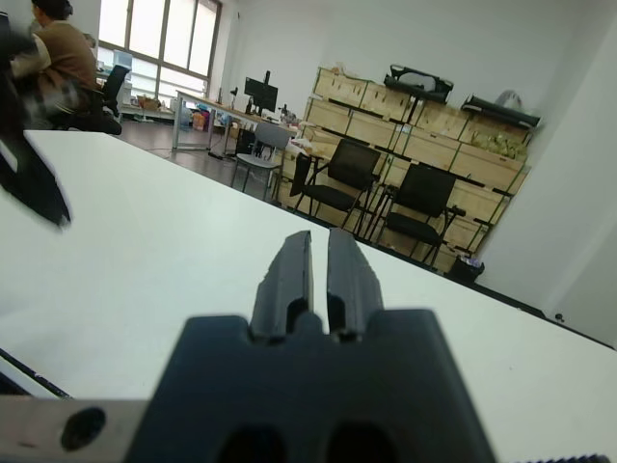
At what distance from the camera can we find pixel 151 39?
13.108 feet

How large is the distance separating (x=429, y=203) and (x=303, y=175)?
3.913 ft

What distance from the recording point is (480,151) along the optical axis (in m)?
2.680

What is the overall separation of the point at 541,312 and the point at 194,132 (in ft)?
17.466

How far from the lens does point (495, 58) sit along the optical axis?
2808 millimetres

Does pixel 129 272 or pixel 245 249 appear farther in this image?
pixel 245 249

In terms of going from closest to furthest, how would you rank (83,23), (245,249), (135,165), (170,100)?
(245,249) → (135,165) → (83,23) → (170,100)

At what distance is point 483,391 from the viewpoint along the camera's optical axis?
333mm

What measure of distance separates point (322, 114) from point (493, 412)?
3.323 m

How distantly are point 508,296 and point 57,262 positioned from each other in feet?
10.219

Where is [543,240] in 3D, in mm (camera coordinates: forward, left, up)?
(2450, -1937, 59)

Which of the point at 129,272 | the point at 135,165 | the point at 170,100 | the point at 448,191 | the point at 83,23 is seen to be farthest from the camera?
the point at 170,100

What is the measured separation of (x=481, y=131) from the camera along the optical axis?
108.79 inches

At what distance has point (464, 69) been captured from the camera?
289.9cm

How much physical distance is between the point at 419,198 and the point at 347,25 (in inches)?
86.42

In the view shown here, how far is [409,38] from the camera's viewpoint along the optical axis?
9.818 ft

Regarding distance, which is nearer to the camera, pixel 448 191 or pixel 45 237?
pixel 45 237

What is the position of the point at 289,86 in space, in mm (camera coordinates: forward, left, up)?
(3839, 385, 2165)

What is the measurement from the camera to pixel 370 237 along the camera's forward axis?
9.514 feet

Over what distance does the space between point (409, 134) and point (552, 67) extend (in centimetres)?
148.3

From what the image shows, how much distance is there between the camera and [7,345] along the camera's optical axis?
20.1 cm

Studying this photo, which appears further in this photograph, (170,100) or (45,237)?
(170,100)

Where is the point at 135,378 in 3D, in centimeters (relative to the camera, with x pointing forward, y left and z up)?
(21.5, 13.9, -9.9)
